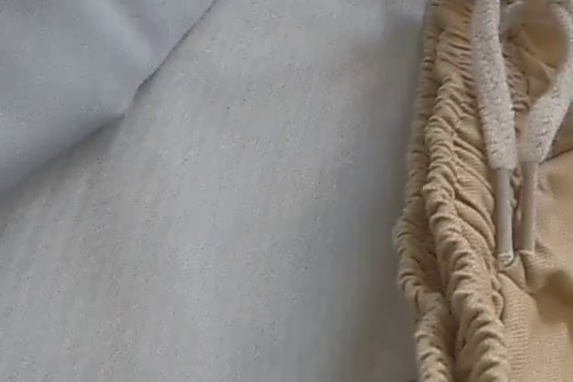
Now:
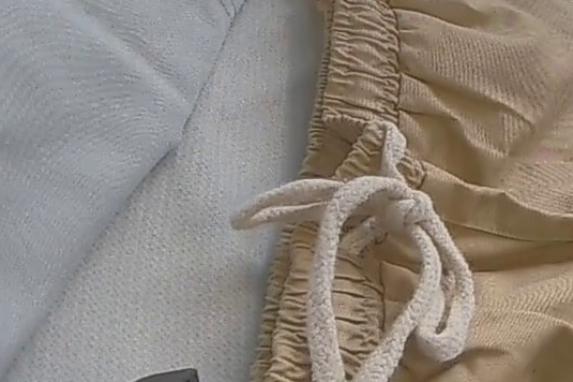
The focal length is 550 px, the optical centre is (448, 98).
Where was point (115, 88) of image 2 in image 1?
out of view
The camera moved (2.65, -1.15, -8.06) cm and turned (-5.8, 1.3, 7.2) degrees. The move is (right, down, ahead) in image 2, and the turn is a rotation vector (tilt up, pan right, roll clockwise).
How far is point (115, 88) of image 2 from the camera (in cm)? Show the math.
In image 1: out of view, so can't triangulate
Depth by eye ≈ 14.8 cm
